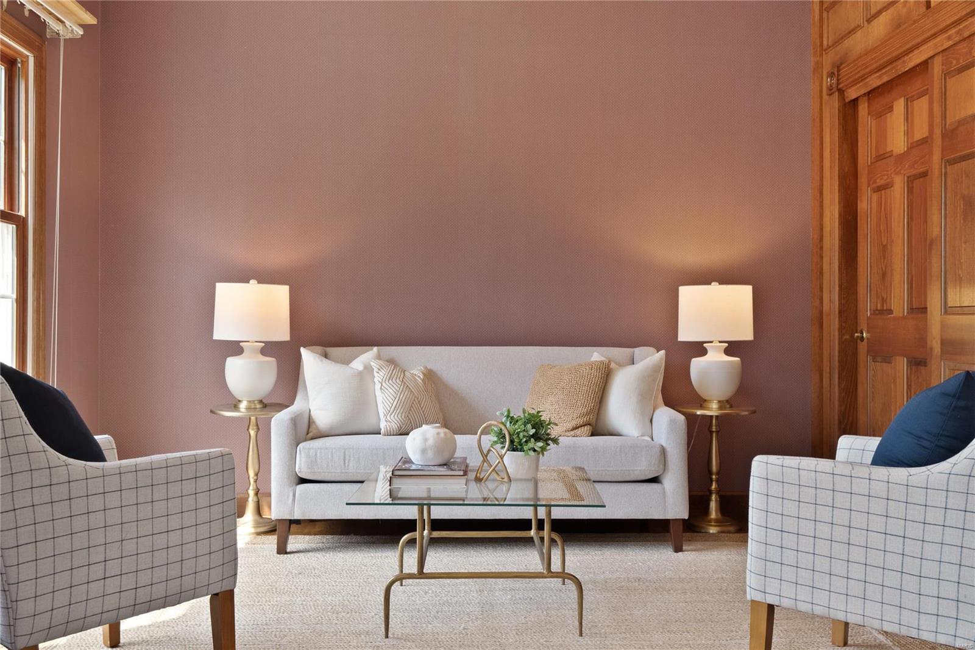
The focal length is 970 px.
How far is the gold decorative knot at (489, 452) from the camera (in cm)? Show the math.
Endpoints: (491, 420), (492, 480)
Real span ≈ 22.3 cm
Span in the image = √((492 - 491)² + (480 - 420)²) = 60 px
Distance = focal length · real span / span in the image = 970 · 22.3 / 60 = 360.5 cm
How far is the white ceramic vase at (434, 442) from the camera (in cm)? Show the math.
Endpoints: (405, 444), (456, 445)
Real span ≈ 19.5 cm
Span in the image = √((456 - 405)² + (445 - 444)²) = 51 px
Distance = focal length · real span / span in the image = 970 · 19.5 / 51 = 370.9 cm
